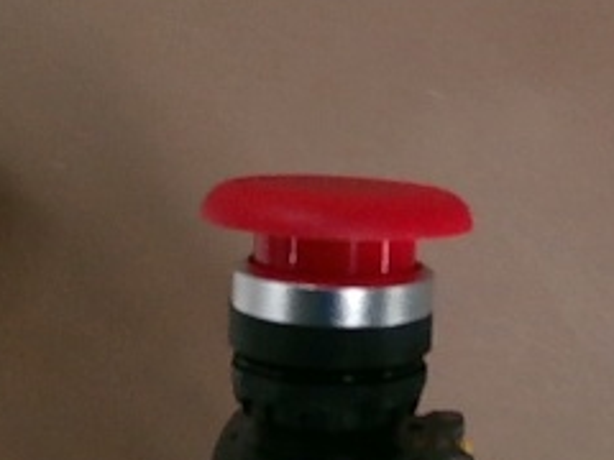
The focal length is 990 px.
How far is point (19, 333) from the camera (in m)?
0.421
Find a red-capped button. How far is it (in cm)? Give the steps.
Pixel: (326, 228)
Endpoints: (246, 231), (466, 231)
Span in the image = 466 - 246 = 220 px
Actual span: about 3.2 cm
Depth = focal length * actual span / span in the image = 990 * 3.2 / 220 = 14.4 cm
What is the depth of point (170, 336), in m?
0.423
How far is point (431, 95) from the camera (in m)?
0.433
